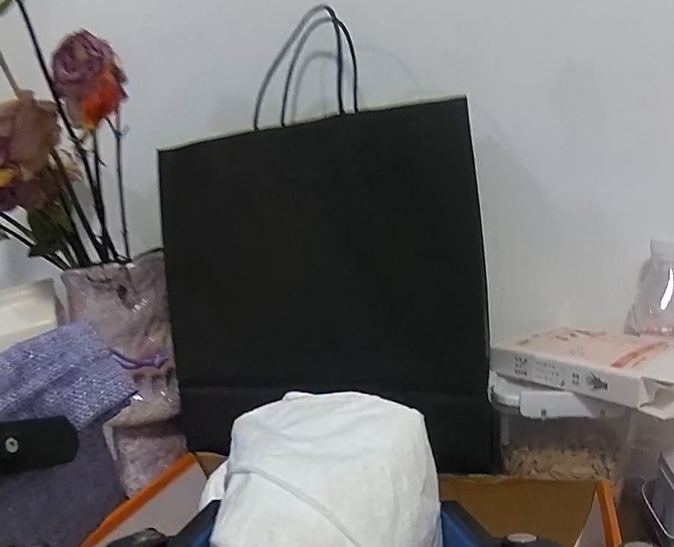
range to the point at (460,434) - 36.4 cm
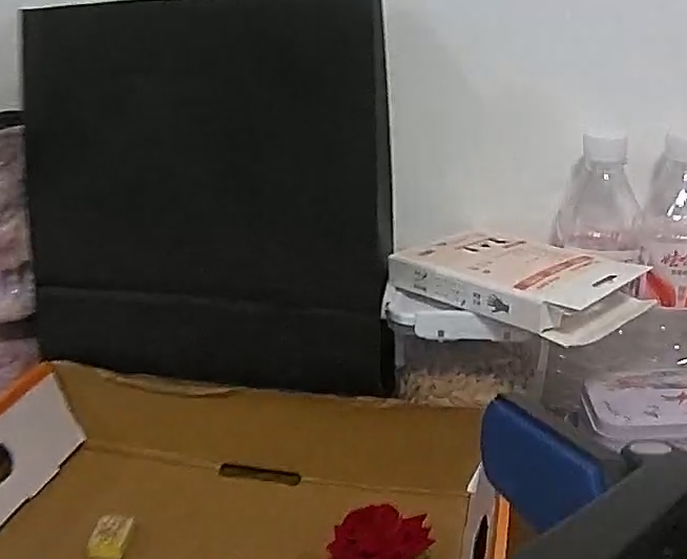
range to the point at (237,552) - 46.8 cm
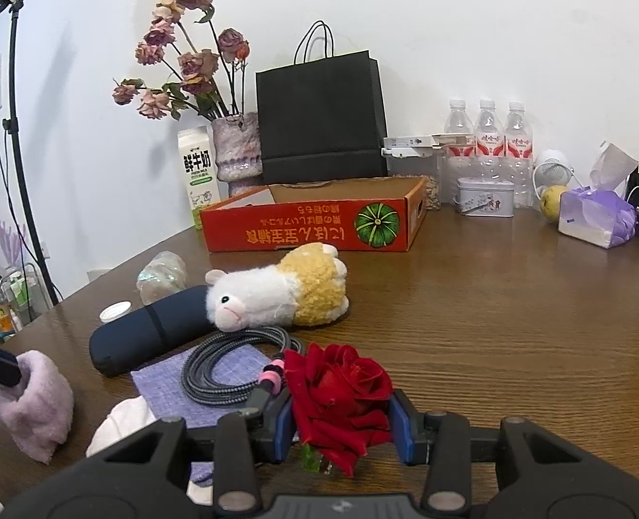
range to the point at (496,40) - 59.1 cm
